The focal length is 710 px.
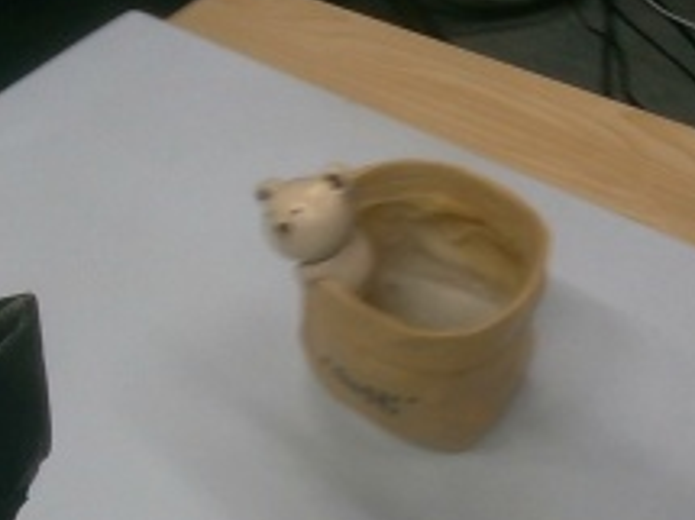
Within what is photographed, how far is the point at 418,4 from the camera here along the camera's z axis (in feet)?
4.727

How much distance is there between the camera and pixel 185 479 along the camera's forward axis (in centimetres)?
25.6

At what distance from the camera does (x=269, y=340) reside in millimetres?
293

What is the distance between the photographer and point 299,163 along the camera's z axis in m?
0.364

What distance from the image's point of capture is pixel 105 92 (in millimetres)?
427

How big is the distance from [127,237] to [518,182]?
19.1cm

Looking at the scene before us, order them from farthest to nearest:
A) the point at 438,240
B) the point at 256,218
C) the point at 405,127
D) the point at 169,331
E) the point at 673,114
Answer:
the point at 673,114, the point at 405,127, the point at 256,218, the point at 169,331, the point at 438,240

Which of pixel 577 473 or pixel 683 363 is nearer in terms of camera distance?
pixel 577 473

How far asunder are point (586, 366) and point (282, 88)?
0.235 m

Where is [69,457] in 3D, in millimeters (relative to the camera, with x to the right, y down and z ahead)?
(-108, 77, 266)

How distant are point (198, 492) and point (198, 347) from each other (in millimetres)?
65

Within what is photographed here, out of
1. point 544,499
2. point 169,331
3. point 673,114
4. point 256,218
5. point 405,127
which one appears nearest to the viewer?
point 544,499

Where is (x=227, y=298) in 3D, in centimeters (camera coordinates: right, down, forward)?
(-5.3, 1.7, 31.0)

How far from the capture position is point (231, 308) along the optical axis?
306mm

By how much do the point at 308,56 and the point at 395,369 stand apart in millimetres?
298

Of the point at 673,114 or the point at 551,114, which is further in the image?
the point at 673,114

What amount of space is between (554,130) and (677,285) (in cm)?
13.0

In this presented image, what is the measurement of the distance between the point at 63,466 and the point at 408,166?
0.569 feet

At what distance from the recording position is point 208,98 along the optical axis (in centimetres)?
41.1

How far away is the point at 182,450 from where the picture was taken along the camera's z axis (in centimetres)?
26.3

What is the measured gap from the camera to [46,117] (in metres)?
0.416

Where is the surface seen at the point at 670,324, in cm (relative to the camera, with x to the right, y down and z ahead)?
(12.6, 2.5, 27.8)
